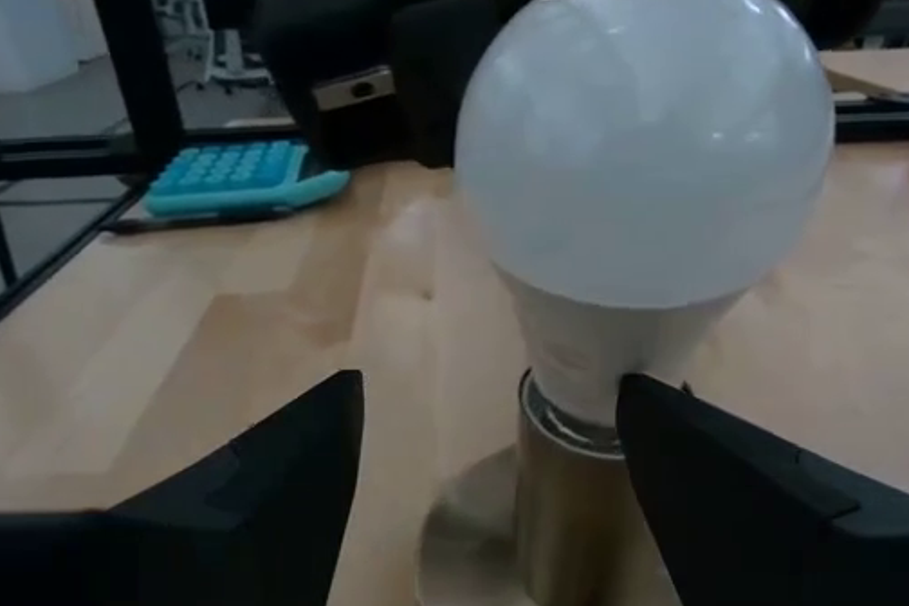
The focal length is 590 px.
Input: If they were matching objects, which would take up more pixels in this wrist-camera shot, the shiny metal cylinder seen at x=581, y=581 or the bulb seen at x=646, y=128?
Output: the bulb
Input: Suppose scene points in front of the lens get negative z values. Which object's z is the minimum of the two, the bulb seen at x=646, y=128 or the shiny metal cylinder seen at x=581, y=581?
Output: the shiny metal cylinder
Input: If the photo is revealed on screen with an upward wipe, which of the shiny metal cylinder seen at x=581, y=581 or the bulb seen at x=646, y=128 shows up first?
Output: the shiny metal cylinder
